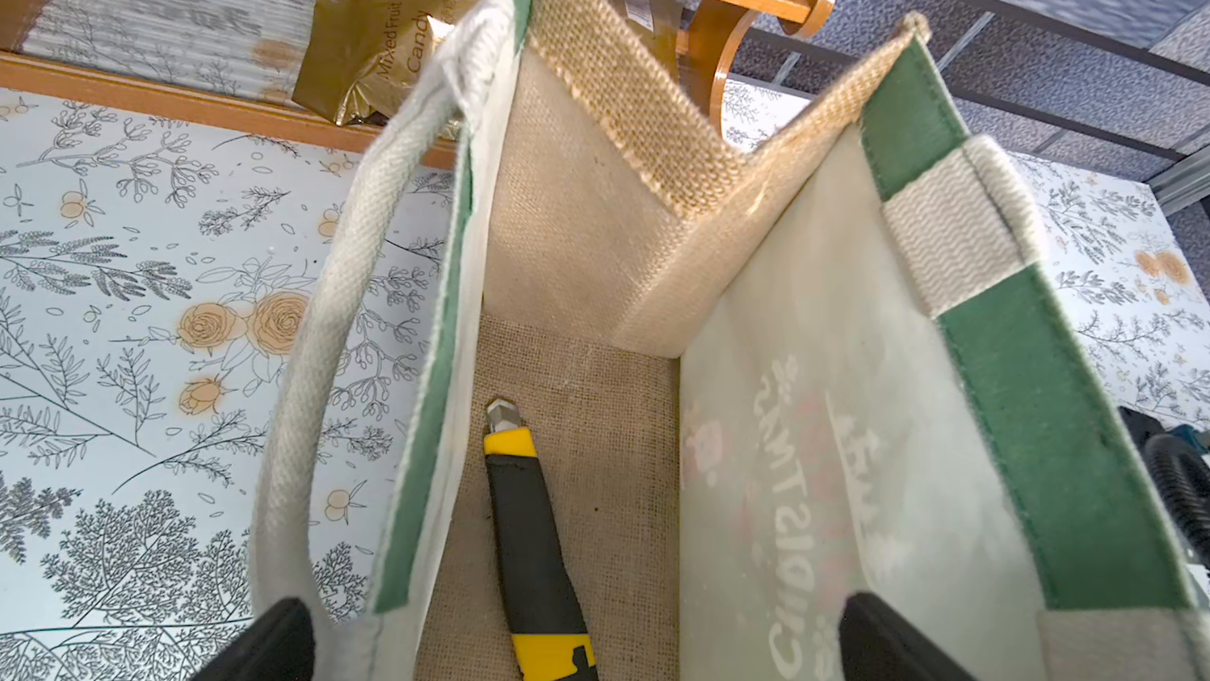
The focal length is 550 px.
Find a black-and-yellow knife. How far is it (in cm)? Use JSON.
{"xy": [553, 645], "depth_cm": 27.2}
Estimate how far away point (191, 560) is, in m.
0.267
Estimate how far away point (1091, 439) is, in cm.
12.1
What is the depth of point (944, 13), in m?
0.513
